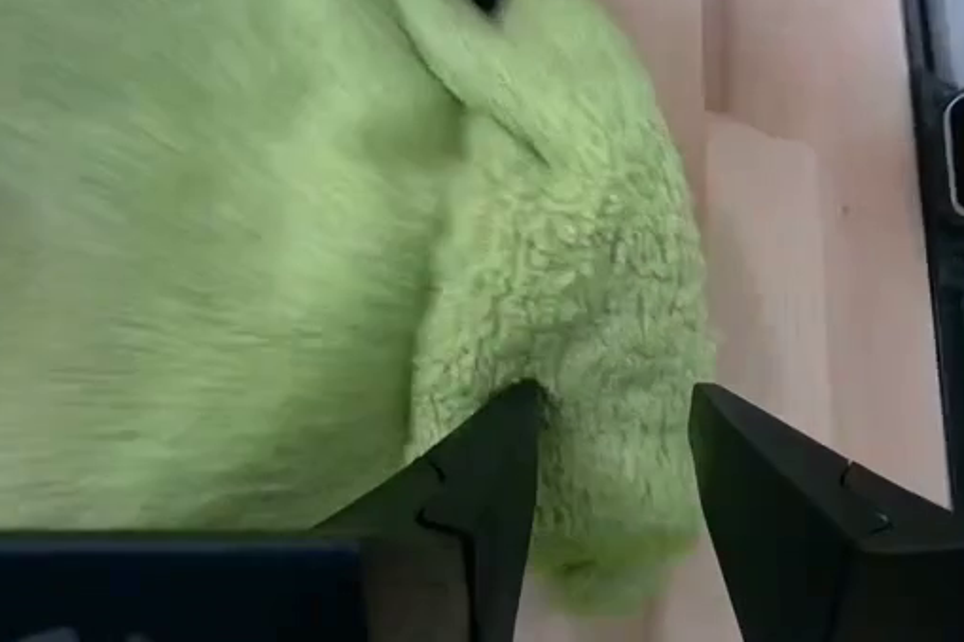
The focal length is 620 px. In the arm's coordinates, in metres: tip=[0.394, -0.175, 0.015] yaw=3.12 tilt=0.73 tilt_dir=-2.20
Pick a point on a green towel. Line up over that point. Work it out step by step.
Green towel: pixel (593, 321)
Spot straight below the gripper: (625, 413)
Offset right in the picture ~ -0.009 m
Offset up in the picture ~ 0.015 m
Picture right, in the arm's axes = (cos(yaw), sin(yaw)) = (cos(3.12), sin(3.12)) = (-1.000, 0.022)
Picture up, in the arm's axes = (-sin(yaw), cos(yaw)) = (-0.022, -1.000)
Move = offset right * picture right + offset up * picture up = -0.009 * (-1.000, 0.022) + 0.015 * (-0.022, -1.000) = (0.009, -0.015) m
New position = tip + move = (0.394, -0.175) + (0.009, -0.015) = (0.403, -0.190) m
Length of the move = sqrt(0.009**2 + (-0.015)**2) = 0.017 m
Already lined up (within 0.02 m)? 0.017 < 0.02, so yes
